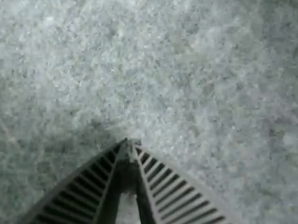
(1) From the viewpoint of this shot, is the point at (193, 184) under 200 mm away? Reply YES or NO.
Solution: YES
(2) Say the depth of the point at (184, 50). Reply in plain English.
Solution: Looks like 146 mm.
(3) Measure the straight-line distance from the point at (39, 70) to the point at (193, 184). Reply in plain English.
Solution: Close to 93 mm.
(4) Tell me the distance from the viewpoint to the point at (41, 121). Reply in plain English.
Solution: 147 mm from the camera.
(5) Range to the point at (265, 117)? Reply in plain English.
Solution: 139 mm.
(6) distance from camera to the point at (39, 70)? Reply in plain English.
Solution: It's roughly 150 mm from the lens.
